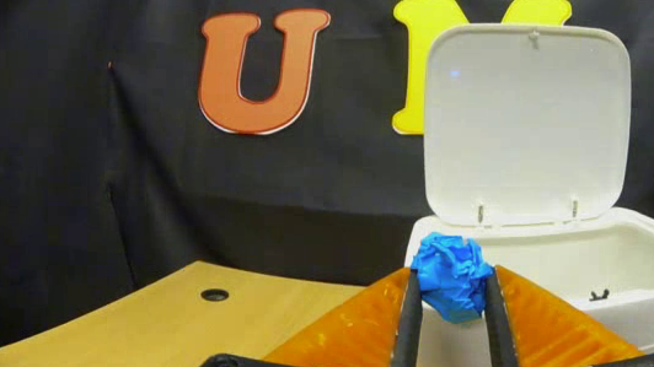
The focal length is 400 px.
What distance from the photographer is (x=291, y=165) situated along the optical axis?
0.71 m

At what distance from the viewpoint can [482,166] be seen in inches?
11.57

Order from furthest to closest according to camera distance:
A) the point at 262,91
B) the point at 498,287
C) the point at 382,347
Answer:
the point at 262,91
the point at 498,287
the point at 382,347

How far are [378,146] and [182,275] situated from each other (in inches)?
18.99

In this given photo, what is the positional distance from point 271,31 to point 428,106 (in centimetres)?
54.4

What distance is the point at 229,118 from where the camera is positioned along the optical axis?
0.76m

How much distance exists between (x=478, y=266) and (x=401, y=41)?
0.60m

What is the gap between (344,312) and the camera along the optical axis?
11.9cm

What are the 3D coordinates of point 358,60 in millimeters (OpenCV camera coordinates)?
(50, -248, 672)

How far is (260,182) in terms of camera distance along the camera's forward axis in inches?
28.98

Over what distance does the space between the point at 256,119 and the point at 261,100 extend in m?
0.04

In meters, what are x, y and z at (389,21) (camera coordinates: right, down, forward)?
(0.100, -0.329, 0.645)

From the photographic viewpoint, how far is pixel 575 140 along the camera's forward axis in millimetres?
265

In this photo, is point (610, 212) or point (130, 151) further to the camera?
point (130, 151)

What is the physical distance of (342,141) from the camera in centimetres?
68.9

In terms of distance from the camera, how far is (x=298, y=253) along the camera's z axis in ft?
2.41

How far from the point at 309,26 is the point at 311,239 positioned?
449 mm

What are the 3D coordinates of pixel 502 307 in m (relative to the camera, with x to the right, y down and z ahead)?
(0.050, 0.046, 0.109)

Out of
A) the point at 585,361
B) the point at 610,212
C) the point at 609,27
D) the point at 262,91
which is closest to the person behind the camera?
the point at 585,361

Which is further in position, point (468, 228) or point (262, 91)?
point (262, 91)

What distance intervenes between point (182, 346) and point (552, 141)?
1.775 feet

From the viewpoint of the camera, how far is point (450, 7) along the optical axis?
59.9cm

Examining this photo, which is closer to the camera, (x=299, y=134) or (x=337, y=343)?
(x=337, y=343)
